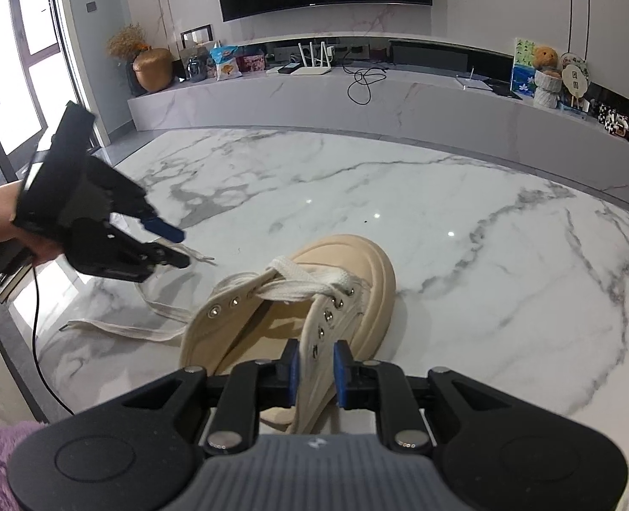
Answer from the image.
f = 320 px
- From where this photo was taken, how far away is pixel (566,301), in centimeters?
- approx. 25.3 centimeters
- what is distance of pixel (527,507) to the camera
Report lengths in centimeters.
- approx. 2.9 centimeters
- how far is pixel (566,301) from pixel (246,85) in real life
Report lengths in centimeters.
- approx. 184.9 centimeters
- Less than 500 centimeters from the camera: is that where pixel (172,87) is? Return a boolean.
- true
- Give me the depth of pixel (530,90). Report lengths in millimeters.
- approx. 1162 millimeters
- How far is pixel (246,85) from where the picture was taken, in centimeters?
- approx. 163.8 centimeters
